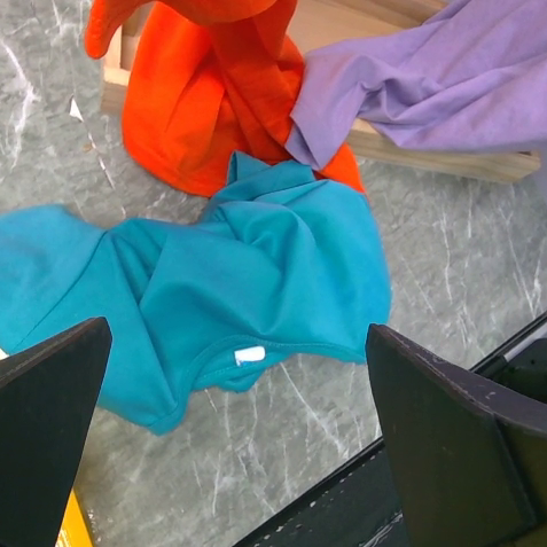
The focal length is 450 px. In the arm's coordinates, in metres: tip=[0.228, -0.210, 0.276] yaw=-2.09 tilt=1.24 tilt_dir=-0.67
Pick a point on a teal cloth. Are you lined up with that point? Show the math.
Teal cloth: pixel (278, 270)
Where the gripper would land, going straight down: (136, 381)
Gap right in the image ≈ 0.104 m
Gap up in the image ≈ 0.095 m
Image right, in the arm's axes = (cos(yaw), sin(yaw)) = (cos(-2.09), sin(-2.09)) = (-0.496, -0.868)
Image up, in the arm's axes = (-sin(yaw), cos(yaw)) = (0.868, -0.496)
Move = gap right * image right + gap up * image up = 0.104 * (-0.496, -0.868) + 0.095 * (0.868, -0.496) = (0.031, -0.137) m
Goal = tip + move = (0.228, -0.210) + (0.031, -0.137) = (0.259, -0.347) m
Distance to move = sqrt(0.031^2 + (-0.137)^2) = 0.140 m
Lined up (within 0.02 m)? 0.140 >= 0.02, so no
